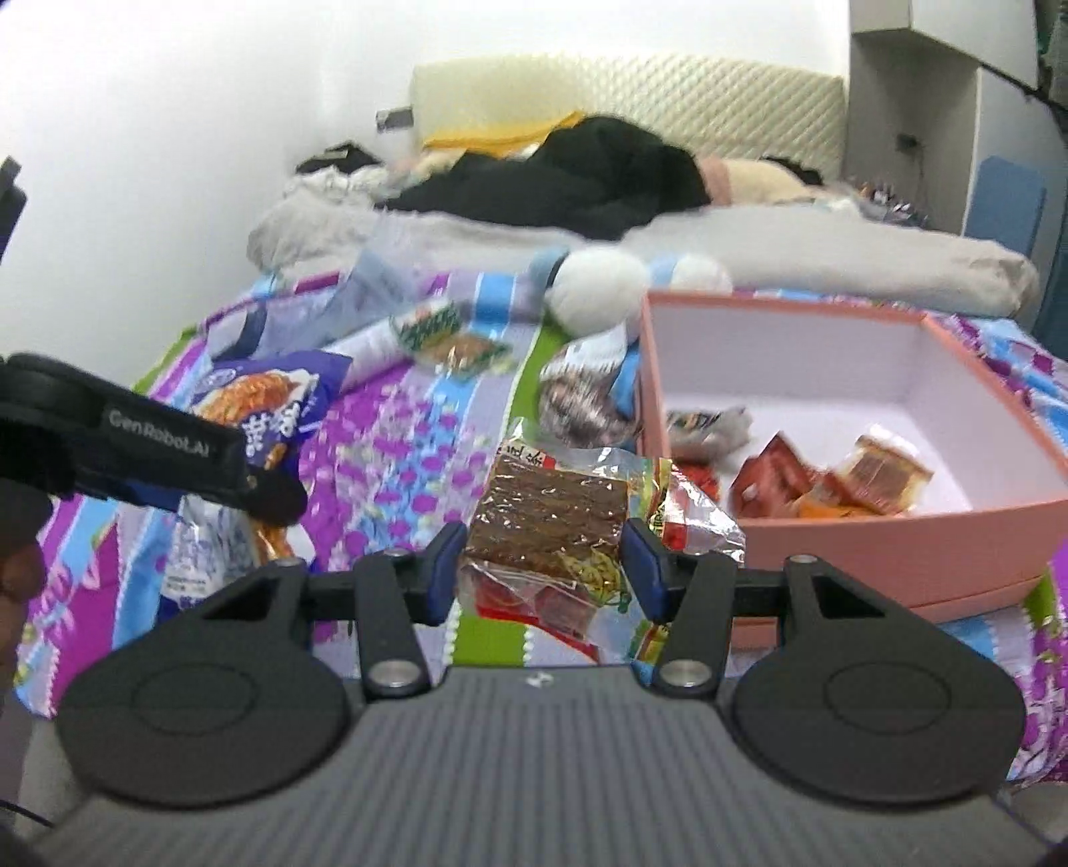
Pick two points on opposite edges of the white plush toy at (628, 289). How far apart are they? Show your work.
True size: about 23.0 cm
Edges: (545, 294), (732, 283)
Size in the image = sqrt((732 - 545)^2 + (294 - 283)^2) = 187 px
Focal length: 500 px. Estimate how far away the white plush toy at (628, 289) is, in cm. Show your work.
Distance = focal length * true size / size in the image = 500 * 23.0 / 187 = 61.5 cm
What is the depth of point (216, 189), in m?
1.223
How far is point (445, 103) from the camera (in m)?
1.700
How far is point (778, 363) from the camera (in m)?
0.477
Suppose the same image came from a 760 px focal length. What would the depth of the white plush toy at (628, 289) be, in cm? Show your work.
Distance = focal length * true size / size in the image = 760 * 23.0 / 187 = 93.5 cm
